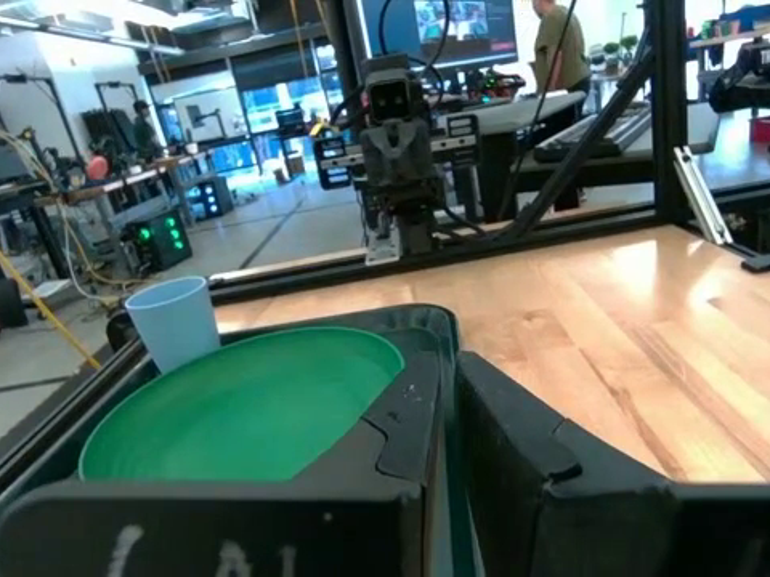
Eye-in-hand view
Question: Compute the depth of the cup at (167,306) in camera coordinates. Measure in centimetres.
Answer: It's about 48.8 cm away.

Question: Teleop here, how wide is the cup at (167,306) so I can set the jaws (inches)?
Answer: 2.8 in

